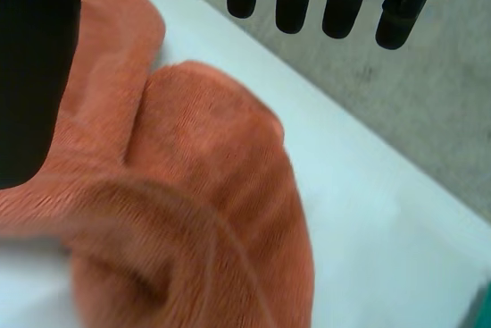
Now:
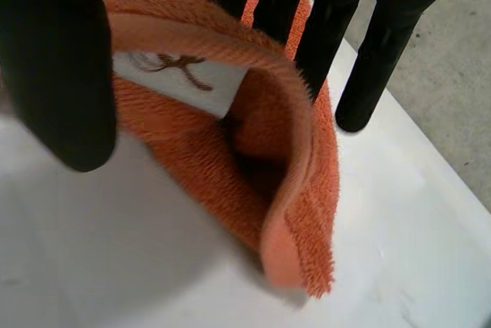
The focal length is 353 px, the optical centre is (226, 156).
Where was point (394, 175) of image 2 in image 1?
[369, 214]
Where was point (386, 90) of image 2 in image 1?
[357, 120]
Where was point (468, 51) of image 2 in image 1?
[414, 77]
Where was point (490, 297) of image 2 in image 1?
[466, 296]
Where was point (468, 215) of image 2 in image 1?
[445, 222]
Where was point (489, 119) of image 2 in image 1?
[447, 129]
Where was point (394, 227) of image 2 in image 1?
[373, 264]
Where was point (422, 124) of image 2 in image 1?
[394, 143]
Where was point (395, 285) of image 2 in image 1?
[377, 316]
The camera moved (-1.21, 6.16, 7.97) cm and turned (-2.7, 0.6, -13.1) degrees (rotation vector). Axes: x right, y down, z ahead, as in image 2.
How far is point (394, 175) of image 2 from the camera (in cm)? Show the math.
Match in image 1: (369, 214)
Lens distortion: small
Without the rotation = (369, 214) rotated by (2.7, -0.6, 13.1) degrees = (349, 227)
Parallax in y = 227 − 175 = 52 px
Pixels from centre = 227 − 156 = 71 px
Depth = (focal length × move down − pixels from centre × move ahead) ÷ parallax = (353 × 6.16 − 71 × 7.97) ÷ 52 = (2174.48 − 565.87) ÷ 52 = 1608.61 ÷ 52 = 30.9 cm
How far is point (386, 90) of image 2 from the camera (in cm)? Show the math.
Match in image 1: (357, 120)
Lens distortion: small
Without the rotation = (357, 120) rotated by (2.7, -0.6, 13.1) degrees = (360, 134)
Parallax in y = 134 − 90 = 44 px
Pixels from centre = 134 − 156 = -22 px
Depth = (focal length × move down − pixels from centre × move ahead) ÷ parallax = (353 × 6.16 − (-22) × 7.97) ÷ 44 = (2174.48 − (-175.34)) ÷ 44 = 2349.82 ÷ 44 = 53.4 cm
